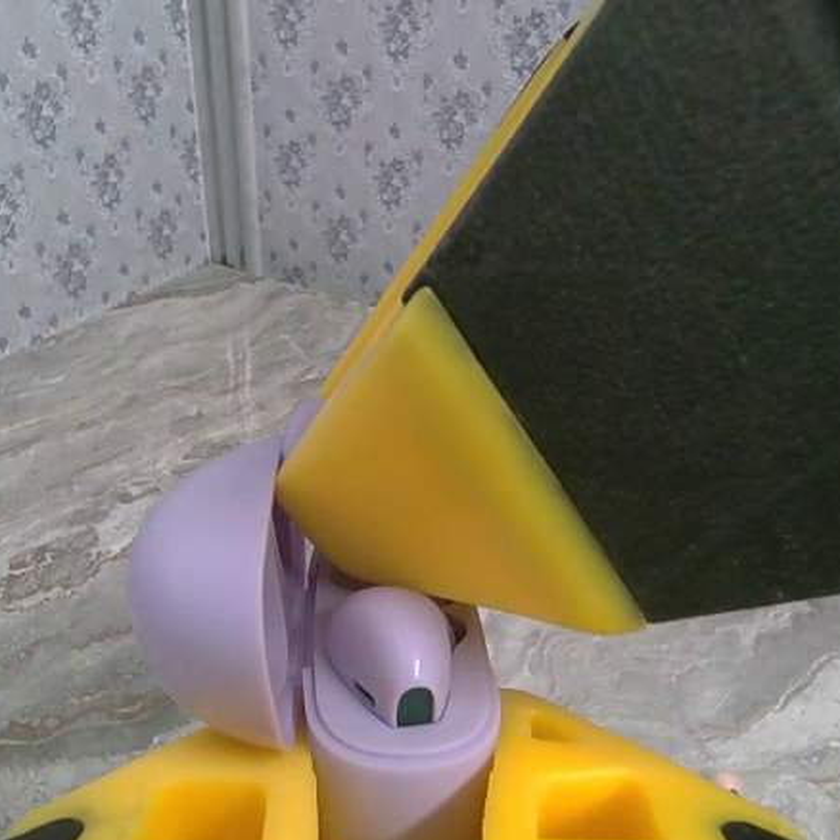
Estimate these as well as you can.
After rotating this photo by 360 degrees, is the lid to the left or right of the lilac earbud @ (x=388, y=633)? Answer: left
If this photo were printed on thin paper and viewed from the printed side, on which side would the lid be: left or right? Answer: left
